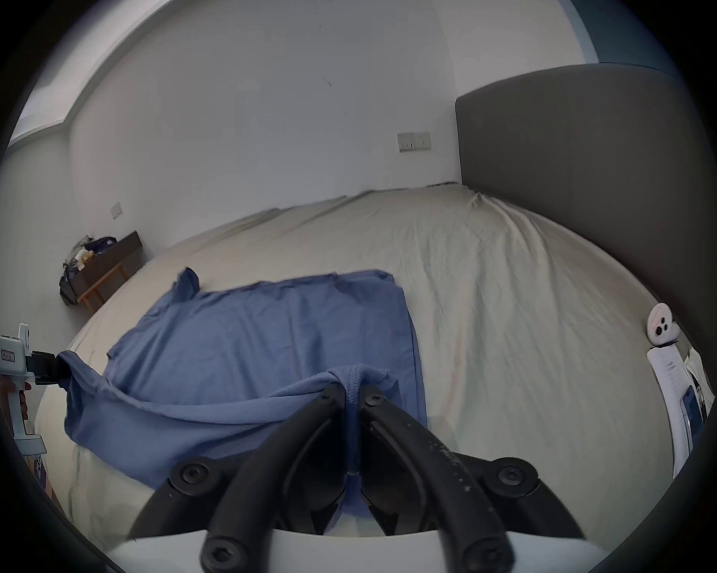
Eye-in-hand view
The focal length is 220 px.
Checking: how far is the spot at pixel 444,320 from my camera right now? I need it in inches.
10.7 inches
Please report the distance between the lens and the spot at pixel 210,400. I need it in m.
0.208 meters
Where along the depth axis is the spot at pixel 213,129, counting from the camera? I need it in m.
0.836 meters
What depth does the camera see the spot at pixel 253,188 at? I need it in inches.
41.8 inches
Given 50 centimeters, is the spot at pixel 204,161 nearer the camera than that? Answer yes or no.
No
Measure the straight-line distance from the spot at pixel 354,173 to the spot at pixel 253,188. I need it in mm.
572 millimeters
